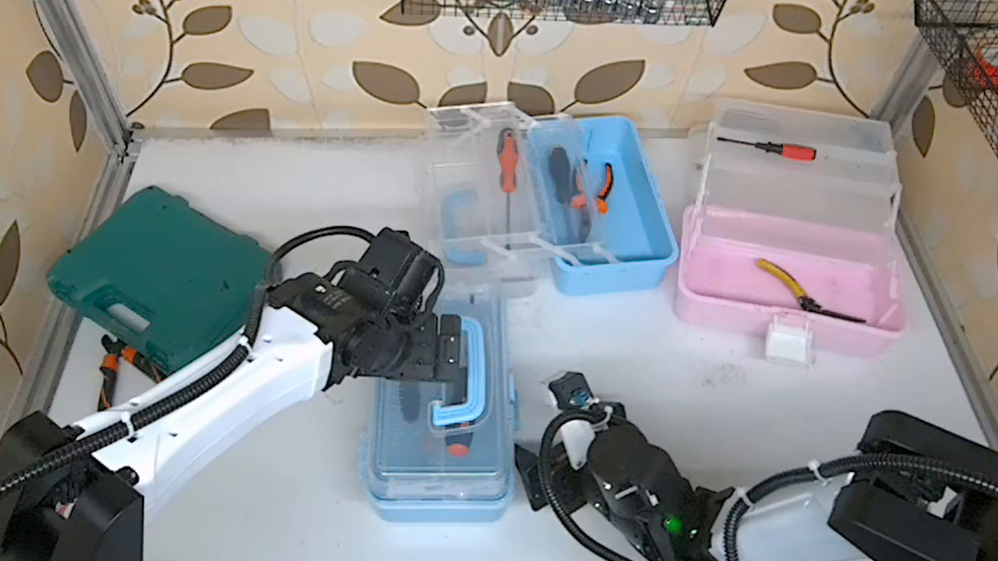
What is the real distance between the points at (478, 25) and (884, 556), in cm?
82.5
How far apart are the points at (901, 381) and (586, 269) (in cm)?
39.9
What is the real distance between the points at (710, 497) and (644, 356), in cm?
28.1
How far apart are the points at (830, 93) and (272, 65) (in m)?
0.831
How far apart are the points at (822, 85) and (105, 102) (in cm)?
107.4
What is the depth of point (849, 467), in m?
0.528
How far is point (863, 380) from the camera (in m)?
0.973
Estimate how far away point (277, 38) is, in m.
1.132
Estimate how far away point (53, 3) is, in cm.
105.3
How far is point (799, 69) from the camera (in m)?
1.166
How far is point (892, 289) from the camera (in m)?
0.972
